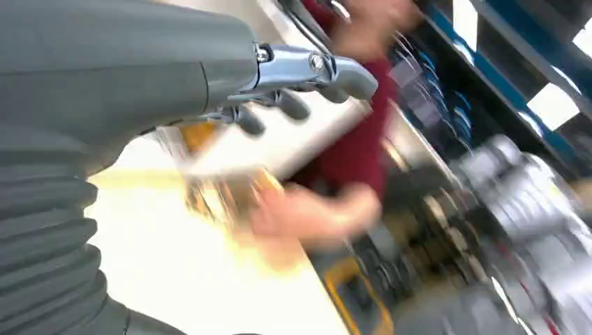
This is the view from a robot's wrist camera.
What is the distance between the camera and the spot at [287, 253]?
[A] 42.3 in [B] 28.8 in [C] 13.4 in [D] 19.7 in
D
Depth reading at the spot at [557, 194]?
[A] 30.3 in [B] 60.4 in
B
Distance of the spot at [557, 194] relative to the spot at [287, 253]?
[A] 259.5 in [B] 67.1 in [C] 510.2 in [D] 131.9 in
B
